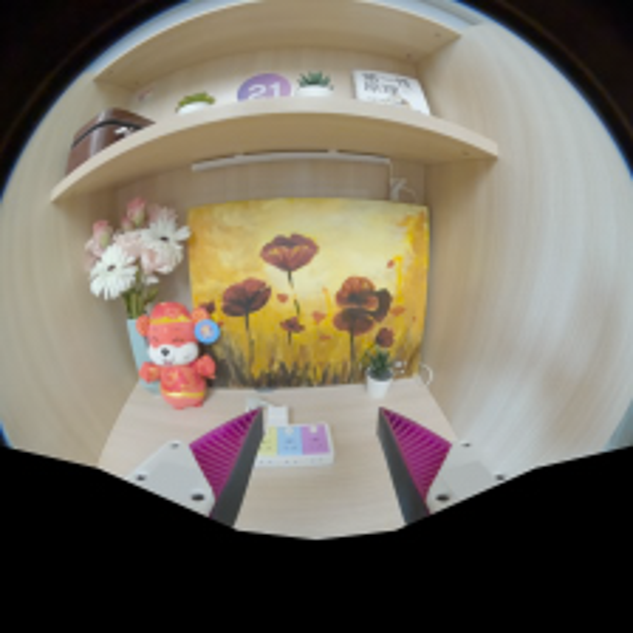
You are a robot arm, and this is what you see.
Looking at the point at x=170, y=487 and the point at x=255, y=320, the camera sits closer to the point at x=170, y=487.
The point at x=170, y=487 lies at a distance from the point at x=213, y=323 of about 41.8 cm.
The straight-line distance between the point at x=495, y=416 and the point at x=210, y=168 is 68.3 cm.
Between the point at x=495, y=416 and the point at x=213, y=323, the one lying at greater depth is the point at x=213, y=323.
